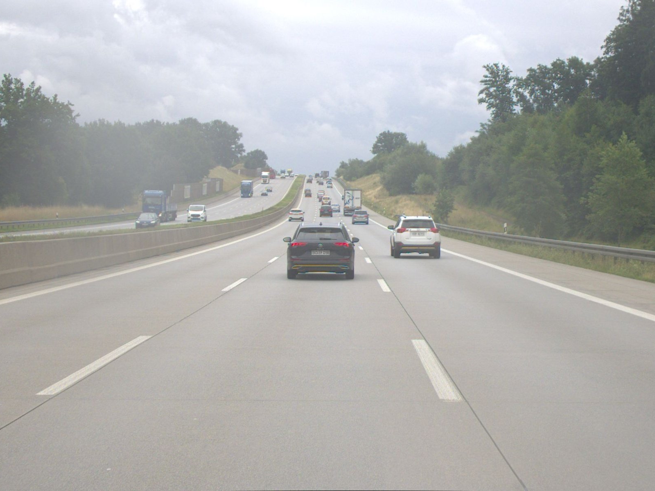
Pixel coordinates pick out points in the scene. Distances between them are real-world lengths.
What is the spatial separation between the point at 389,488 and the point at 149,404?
4063 mm

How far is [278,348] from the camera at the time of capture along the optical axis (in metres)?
16.8

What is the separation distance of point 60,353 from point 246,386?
3.71m

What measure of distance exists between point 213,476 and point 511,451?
2.13 metres

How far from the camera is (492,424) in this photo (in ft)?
35.1

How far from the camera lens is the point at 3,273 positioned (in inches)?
1182

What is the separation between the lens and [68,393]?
1241 cm

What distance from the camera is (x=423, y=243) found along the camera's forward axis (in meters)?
52.5

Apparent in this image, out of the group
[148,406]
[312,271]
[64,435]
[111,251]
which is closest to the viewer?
[64,435]

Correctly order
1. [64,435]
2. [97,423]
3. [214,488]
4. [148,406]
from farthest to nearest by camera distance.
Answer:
1. [148,406]
2. [97,423]
3. [64,435]
4. [214,488]

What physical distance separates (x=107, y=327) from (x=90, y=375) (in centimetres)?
601

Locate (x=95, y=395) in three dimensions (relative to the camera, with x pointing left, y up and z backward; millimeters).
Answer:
(2021, -1297, -12217)

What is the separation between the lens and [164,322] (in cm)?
2075

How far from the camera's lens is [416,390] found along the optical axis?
41.8 feet

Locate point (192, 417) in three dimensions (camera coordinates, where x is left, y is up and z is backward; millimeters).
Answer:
(1052, -1331, -10929)

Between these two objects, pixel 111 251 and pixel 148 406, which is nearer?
pixel 148 406

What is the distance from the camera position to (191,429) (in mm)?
10310

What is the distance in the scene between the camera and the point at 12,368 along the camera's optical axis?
14325 millimetres

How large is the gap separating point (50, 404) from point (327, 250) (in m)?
21.7

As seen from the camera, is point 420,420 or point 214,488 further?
point 420,420

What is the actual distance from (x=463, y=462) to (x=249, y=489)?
1670 millimetres

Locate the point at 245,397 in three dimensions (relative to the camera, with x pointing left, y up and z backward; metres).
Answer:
(0.71, -1.31, -12.18)

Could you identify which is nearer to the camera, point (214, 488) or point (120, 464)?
point (214, 488)
